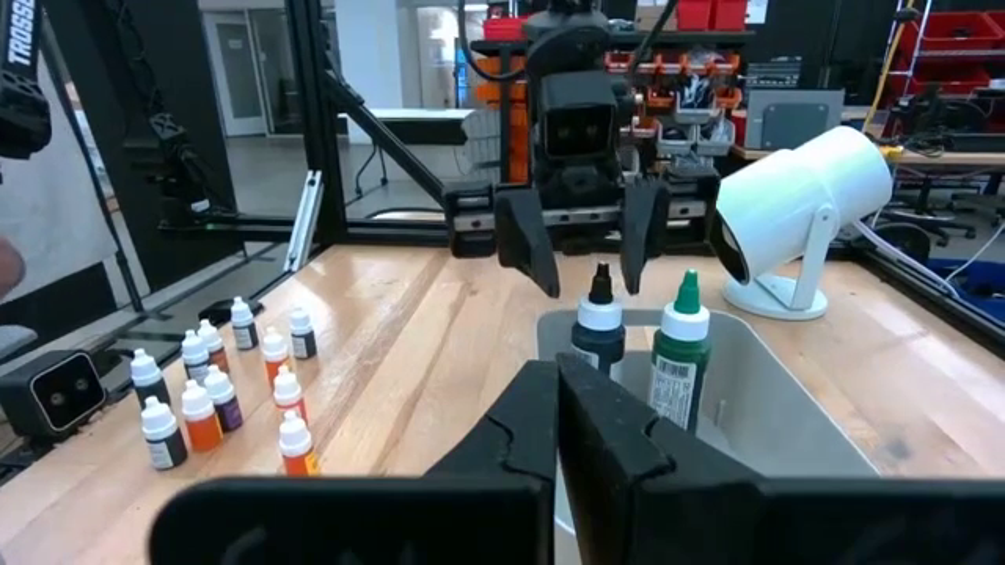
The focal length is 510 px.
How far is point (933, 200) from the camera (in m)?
3.38
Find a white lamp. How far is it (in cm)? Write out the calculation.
Position in the image: (814, 187)
Endpoints: (739, 306), (842, 127)
Span in the image = √((842 - 739)² + (306 - 127)²) = 207 px
True span ≈ 19.8 cm
Depth = focal length × true span / span in the image = 510 × 19.8 / 207 = 48.8 cm
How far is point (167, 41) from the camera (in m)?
2.48
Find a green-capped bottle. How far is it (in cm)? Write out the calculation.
Position in the image: (682, 347)
Endpoints: (653, 344), (709, 354)
Span in the image = √((709 - 653)² + (354 - 344)²) = 57 px
True span ≈ 3.3 cm
Depth = focal length × true span / span in the image = 510 × 3.3 / 57 = 29.5 cm
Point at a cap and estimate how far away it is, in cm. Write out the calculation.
Position in the image: (294, 433)
Endpoints: (296, 411), (296, 455)
Span in the image = 455 - 411 = 44 px
True span ≈ 2.6 cm
Depth = focal length × true span / span in the image = 510 × 2.6 / 44 = 30.1 cm
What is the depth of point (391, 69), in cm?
449.8
